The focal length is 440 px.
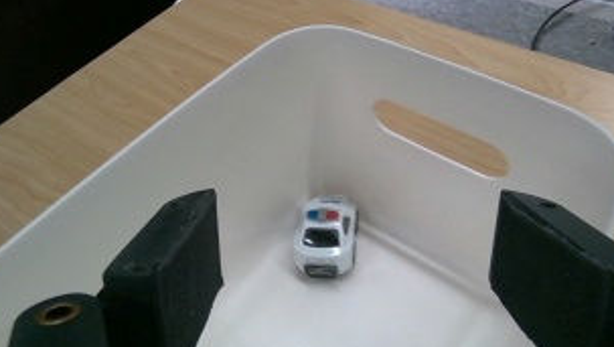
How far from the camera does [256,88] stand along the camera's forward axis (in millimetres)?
241

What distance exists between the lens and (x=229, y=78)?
0.738ft

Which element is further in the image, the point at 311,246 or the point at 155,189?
the point at 311,246

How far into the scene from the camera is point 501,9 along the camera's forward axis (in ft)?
5.05

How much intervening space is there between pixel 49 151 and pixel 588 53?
4.838ft

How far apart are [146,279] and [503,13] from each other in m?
1.71

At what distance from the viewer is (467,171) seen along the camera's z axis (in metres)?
0.24

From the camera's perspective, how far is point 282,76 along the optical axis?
25.1 centimetres

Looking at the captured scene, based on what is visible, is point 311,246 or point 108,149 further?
point 108,149

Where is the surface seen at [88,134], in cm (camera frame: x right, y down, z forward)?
(-21.4, -3.7, 43.7)

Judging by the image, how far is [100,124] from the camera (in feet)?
1.46

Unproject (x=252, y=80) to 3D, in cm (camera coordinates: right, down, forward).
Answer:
(-2.9, -4.9, 23.6)

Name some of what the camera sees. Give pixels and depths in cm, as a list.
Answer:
- white plastic bin (540, 122): 19.1 cm
- small white toy police car (329, 236): 28.5 cm

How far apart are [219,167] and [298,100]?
0.06 meters

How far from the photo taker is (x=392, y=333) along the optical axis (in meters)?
0.27

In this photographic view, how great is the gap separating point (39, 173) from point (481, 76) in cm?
39.2

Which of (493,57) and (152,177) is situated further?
(493,57)

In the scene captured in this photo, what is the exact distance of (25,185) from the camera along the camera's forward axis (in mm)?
404
